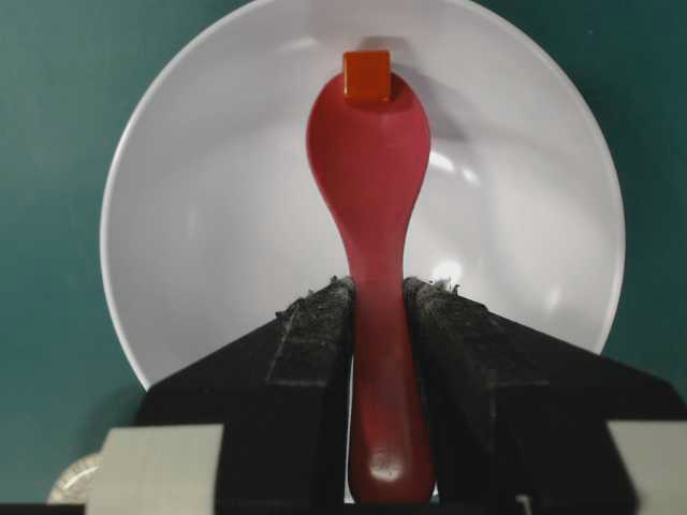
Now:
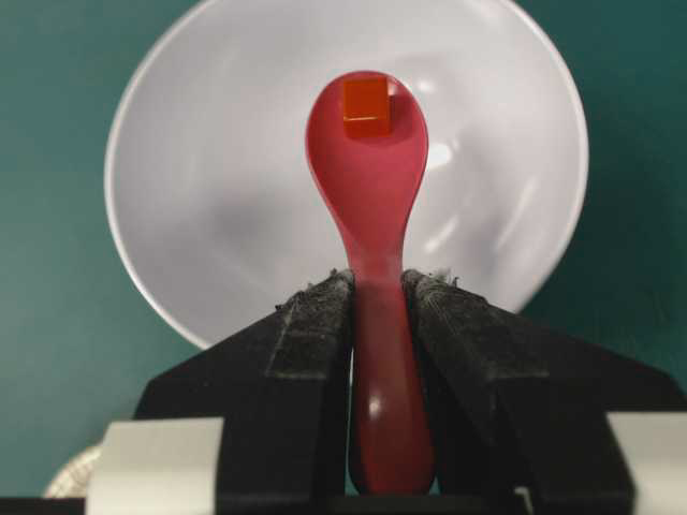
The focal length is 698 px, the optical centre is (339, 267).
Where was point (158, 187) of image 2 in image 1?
[157, 234]
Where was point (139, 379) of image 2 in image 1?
hidden
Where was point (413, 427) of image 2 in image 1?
moved
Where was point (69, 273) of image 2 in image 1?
[67, 245]
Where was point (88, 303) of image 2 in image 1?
[88, 280]
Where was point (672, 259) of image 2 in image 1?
[679, 331]
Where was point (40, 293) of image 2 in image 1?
[39, 262]
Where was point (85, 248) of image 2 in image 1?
[83, 220]
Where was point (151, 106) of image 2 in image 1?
[151, 146]
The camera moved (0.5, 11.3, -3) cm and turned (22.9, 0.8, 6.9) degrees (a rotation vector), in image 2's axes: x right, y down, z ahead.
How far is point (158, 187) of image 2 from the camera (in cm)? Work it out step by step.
In image 1: (157, 234)
Lens distortion: small
Corrected for the turn = (157, 234) rotated by (-22.9, -0.8, -6.9) degrees = (148, 549)
Parallax in y = 549 - 187 = 362 px
Pixels from centre = 549 - 267 = 282 px
Depth = (focal length * move down - pixels from centre * move ahead) / parallax = (698 * 11.3 - 282 * (-3)) / 362 = (7887.4 - (-846)) / 362 = 8733.4 / 362 = 24.1 cm
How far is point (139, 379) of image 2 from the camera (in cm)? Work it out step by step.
In image 1: hidden, so can't triangulate
Depth by eye: about 27.4 cm
